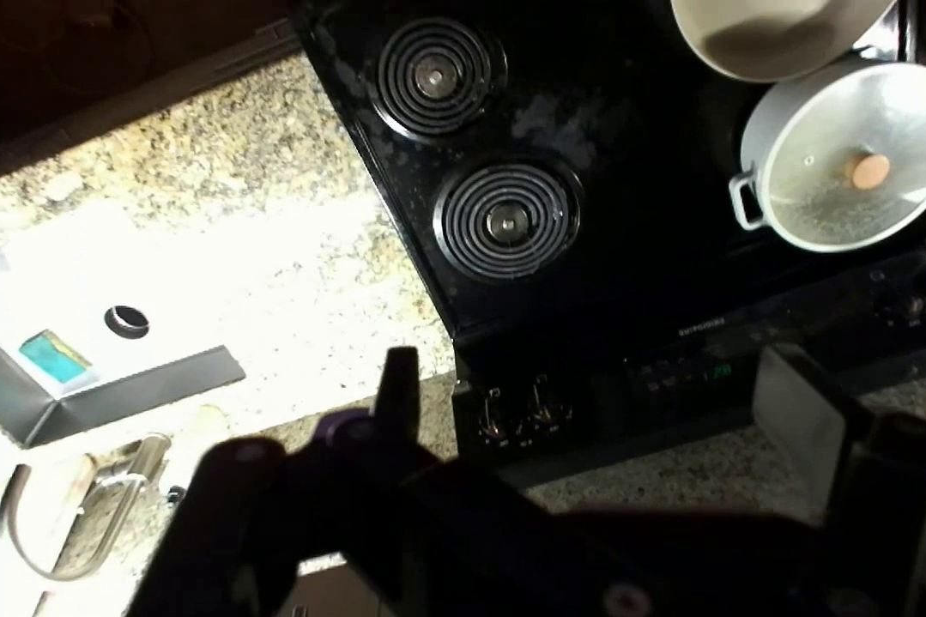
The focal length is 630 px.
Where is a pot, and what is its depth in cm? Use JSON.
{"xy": [858, 136], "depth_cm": 78.5}
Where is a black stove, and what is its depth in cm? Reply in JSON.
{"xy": [541, 118], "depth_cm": 85.6}
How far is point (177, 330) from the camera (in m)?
1.197
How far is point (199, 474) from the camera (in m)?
0.102
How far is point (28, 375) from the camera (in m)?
1.255
